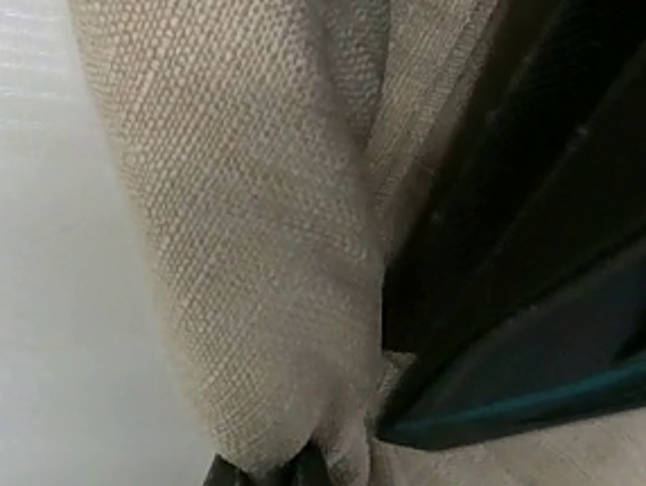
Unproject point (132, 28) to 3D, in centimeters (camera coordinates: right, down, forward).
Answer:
(-2.4, -2.7, 11.4)

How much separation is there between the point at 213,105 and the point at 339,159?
0.77 inches

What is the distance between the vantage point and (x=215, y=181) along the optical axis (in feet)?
0.393

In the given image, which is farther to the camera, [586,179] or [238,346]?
[238,346]

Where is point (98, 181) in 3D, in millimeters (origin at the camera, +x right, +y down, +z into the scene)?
(-35, -9, 137)

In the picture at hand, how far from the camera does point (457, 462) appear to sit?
166 mm

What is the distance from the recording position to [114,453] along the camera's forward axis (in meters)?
0.149

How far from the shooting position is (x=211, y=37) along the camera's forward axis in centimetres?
11.5

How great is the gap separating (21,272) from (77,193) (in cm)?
1.5

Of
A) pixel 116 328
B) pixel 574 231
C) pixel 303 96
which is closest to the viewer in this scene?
pixel 574 231

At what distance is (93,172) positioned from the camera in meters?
0.136

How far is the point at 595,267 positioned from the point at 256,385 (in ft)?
0.175

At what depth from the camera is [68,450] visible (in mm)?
147

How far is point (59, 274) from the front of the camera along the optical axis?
0.455 ft

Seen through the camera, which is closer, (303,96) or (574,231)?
(574,231)

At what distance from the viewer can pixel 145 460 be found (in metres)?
0.151

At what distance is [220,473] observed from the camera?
0.434 ft

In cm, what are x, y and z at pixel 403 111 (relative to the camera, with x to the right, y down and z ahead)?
(1.3, -2.0, 14.4)

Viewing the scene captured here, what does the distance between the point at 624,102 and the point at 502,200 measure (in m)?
0.034

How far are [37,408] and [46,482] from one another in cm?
1.4

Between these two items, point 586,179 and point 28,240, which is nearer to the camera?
point 586,179

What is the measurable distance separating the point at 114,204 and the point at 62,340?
0.079ft

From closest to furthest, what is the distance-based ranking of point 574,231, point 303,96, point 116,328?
1. point 574,231
2. point 303,96
3. point 116,328
